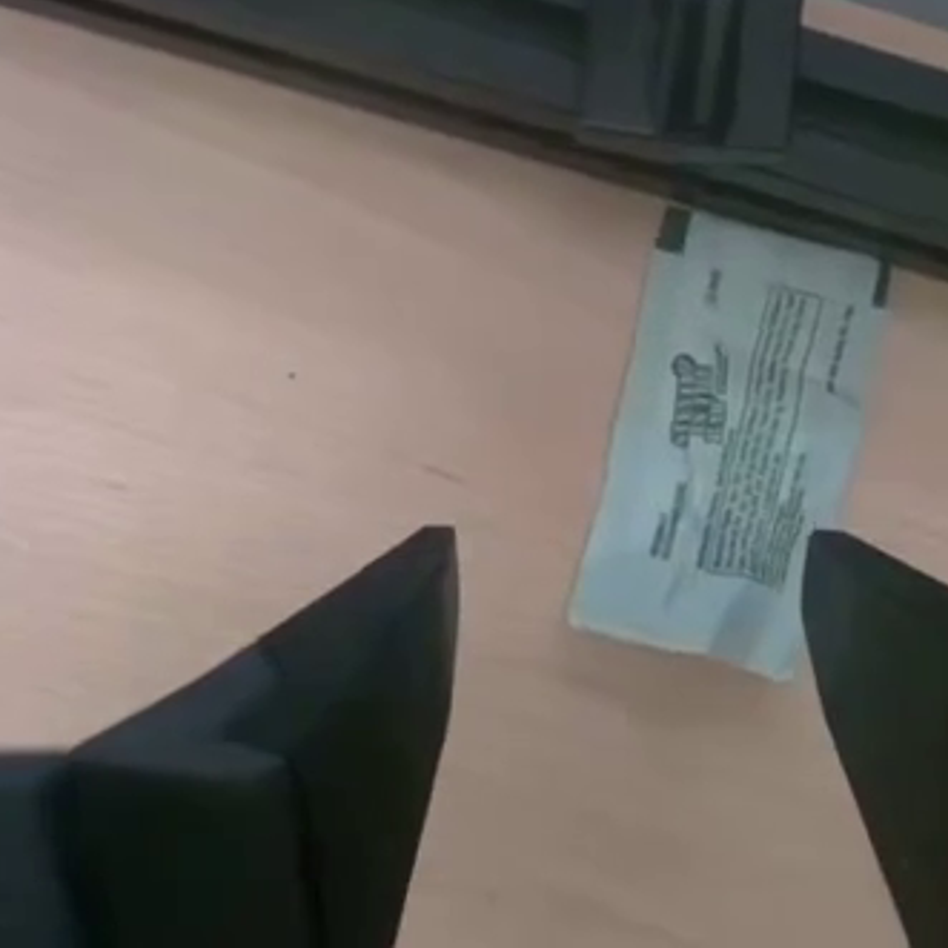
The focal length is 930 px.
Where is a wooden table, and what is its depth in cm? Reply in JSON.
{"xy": [61, 347], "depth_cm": 12.4}
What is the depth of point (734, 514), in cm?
12.9
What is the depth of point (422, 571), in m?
0.09
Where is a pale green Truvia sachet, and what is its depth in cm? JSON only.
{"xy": [731, 453], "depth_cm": 13.0}
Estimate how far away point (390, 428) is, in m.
0.13
